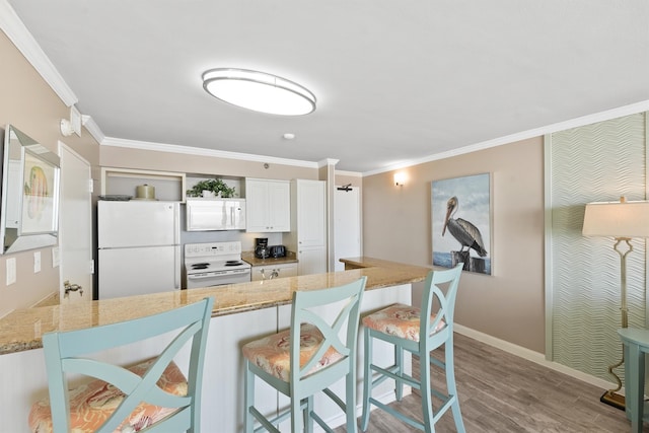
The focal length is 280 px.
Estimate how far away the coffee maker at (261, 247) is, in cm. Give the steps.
Edges: (261, 237), (261, 258)
Real span ≈ 31.8 cm
Apparent span = 258 - 237 = 21 px
Depth = focal length · real span / apparent span = 280 · 31.8 / 21 = 424.0 cm
